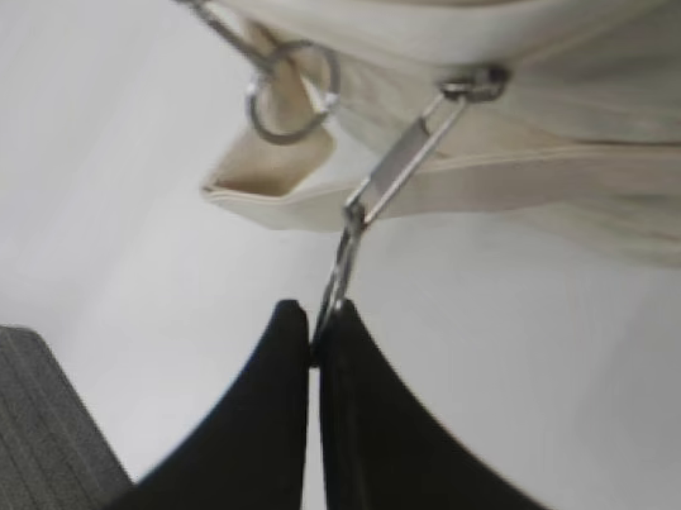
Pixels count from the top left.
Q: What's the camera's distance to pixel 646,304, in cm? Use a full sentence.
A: The depth of pixel 646,304 is 13.7 centimeters.
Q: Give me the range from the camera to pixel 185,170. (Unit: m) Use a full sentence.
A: The range from the camera to pixel 185,170 is 0.209 meters.
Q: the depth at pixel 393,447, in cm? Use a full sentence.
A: Measured from the camera, pixel 393,447 is 7.5 centimeters away.
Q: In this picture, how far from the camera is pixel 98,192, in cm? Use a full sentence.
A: The distance from the camera to pixel 98,192 is 23.0 centimeters.
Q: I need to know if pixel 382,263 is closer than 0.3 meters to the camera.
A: yes
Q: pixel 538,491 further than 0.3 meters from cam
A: no
